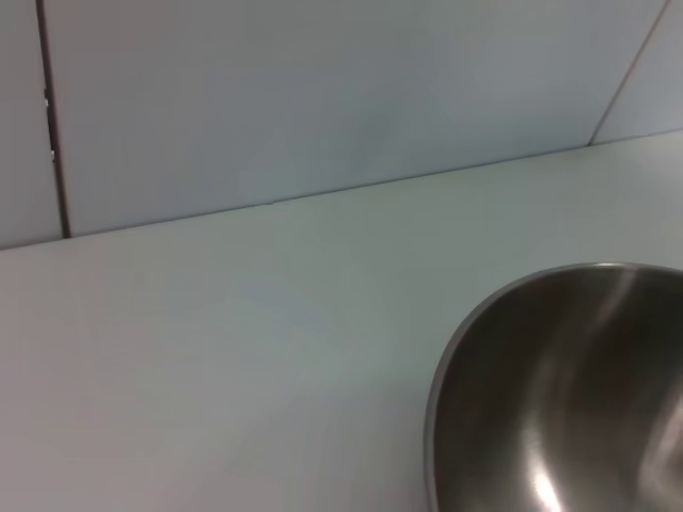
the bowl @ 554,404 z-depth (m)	0.284
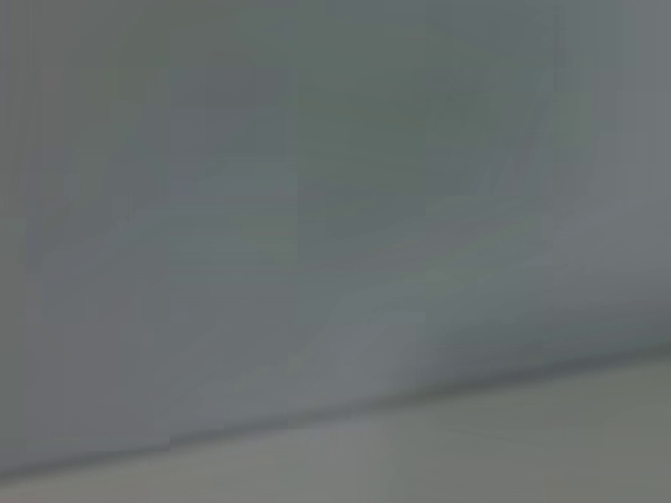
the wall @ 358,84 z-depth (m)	0.387
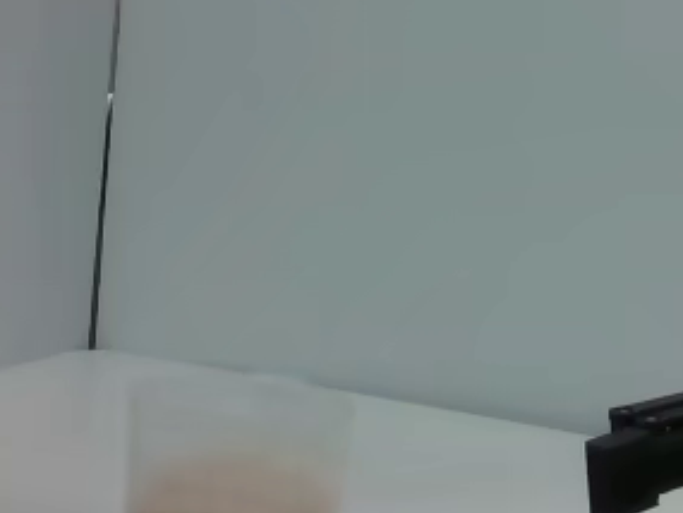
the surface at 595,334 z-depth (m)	0.793
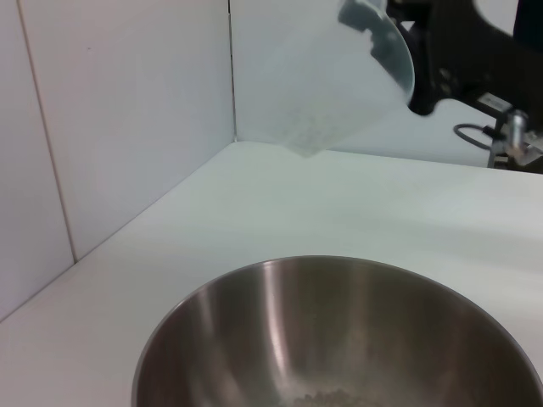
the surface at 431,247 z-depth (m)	0.566
